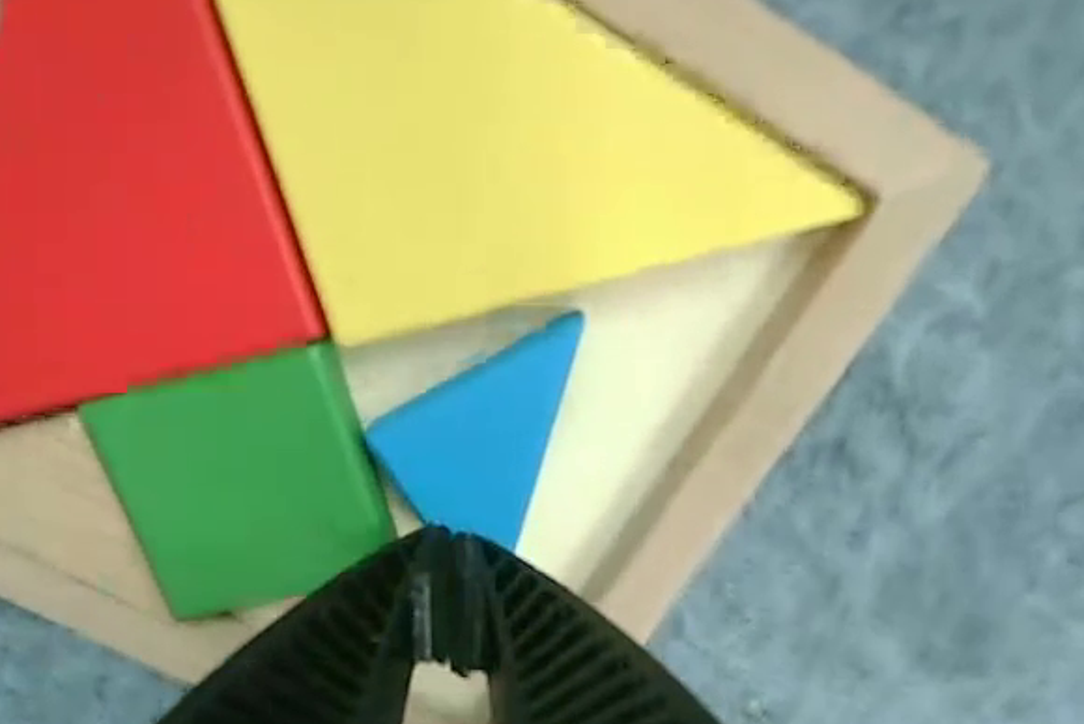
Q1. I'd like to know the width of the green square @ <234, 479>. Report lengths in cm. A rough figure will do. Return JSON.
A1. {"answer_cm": 4}

